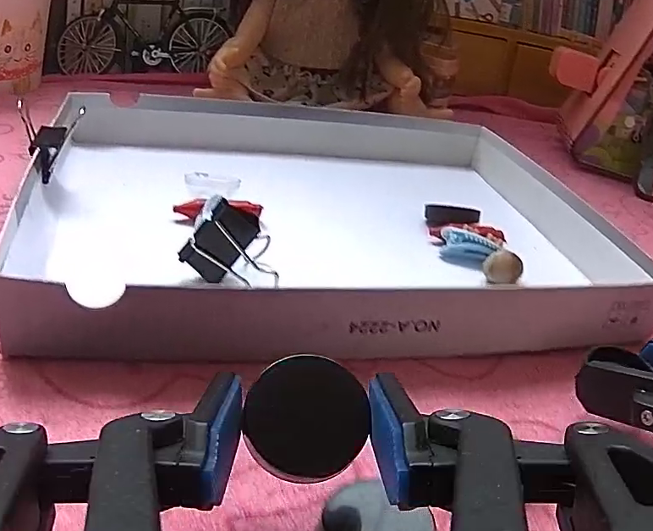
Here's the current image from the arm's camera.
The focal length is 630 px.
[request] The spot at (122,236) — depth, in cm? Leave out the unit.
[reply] 29.2
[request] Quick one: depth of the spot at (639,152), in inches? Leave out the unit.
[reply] 20.3
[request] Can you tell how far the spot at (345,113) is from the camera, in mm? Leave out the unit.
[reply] 431
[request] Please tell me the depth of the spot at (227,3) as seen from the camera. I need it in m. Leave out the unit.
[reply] 0.577
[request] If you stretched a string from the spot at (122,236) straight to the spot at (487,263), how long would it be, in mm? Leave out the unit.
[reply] 182
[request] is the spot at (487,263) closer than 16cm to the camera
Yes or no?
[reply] No
